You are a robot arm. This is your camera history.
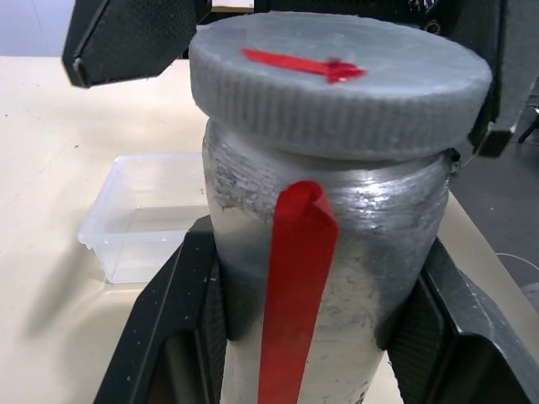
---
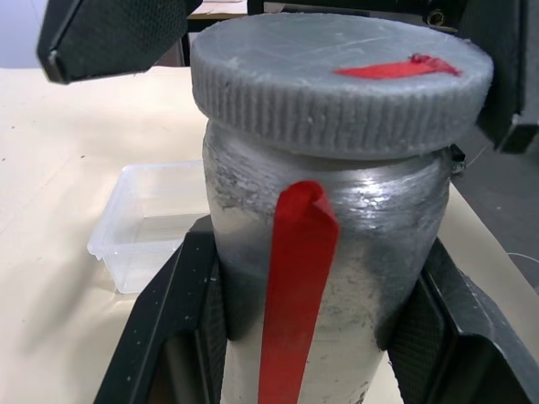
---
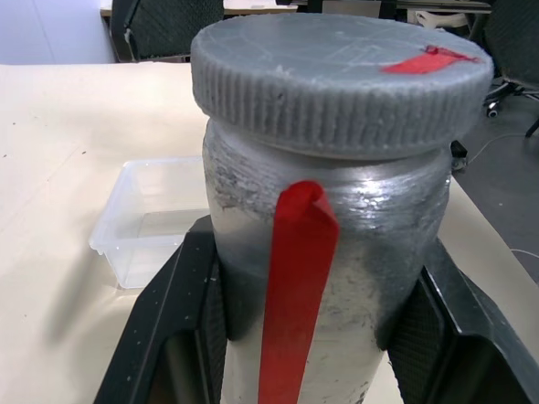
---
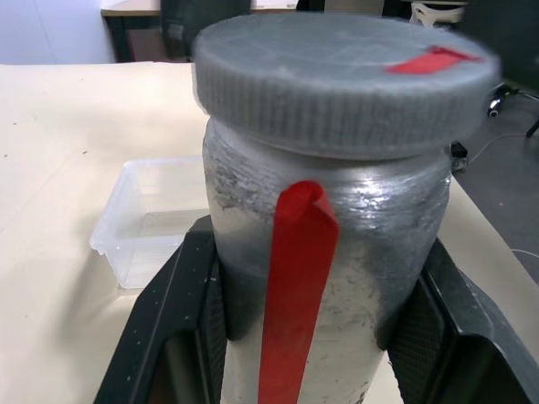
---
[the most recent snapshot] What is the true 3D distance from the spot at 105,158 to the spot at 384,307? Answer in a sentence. The distance is about 382 mm.
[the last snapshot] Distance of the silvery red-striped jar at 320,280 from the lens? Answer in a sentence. It's about 58 mm away.
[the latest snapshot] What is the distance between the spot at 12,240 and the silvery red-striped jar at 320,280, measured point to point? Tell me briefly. Best guess: 307 mm.
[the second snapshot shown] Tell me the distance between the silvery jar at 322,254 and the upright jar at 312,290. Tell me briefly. approx 7 mm
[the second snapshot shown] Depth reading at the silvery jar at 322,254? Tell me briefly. Maybe 56 mm.
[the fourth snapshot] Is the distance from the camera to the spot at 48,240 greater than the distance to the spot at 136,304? yes
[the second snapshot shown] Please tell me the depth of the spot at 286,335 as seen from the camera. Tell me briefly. 65 mm, roughly.
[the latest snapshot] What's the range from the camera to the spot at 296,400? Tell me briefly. Roughly 78 mm from the viewpoint.
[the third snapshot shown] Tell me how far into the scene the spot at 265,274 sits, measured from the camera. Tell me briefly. Estimated at 62 mm.
